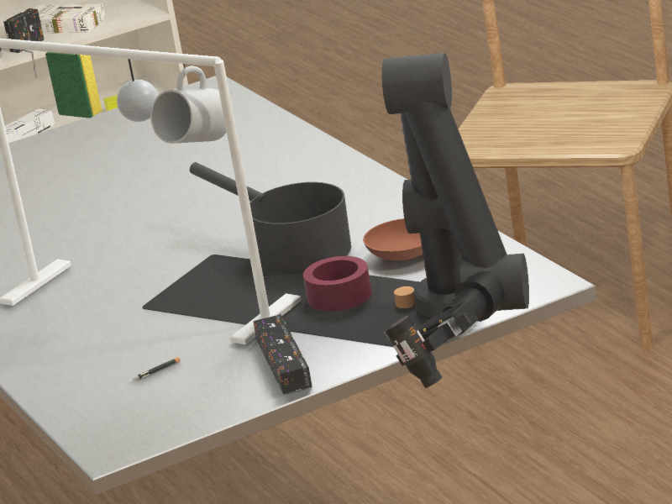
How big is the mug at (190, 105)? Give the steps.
Actual span ≈ 11.2 cm
Edge pixels: (150, 113), (220, 100)
Apparent span = √((220 - 150)² + (113 - 100)²) = 71 px
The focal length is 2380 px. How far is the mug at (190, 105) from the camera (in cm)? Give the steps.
Depth = focal length · actual span / apparent span = 2380 · 11.2 / 71 = 375.4 cm
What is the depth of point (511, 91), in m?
5.37
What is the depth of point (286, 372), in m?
3.61
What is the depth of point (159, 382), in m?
3.72
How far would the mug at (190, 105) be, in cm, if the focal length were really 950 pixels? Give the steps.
Depth = focal length · actual span / apparent span = 950 · 11.2 / 71 = 149.9 cm
